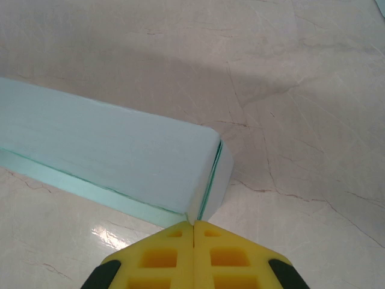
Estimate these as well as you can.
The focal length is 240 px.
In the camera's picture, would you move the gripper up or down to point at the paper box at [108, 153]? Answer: Shift up, then it points at the paper box at [108, 153].
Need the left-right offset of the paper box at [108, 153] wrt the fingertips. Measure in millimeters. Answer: 34 millimeters to the left to line up with the paper box at [108, 153].
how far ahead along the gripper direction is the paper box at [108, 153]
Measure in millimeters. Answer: 15 millimeters from the fingertips.
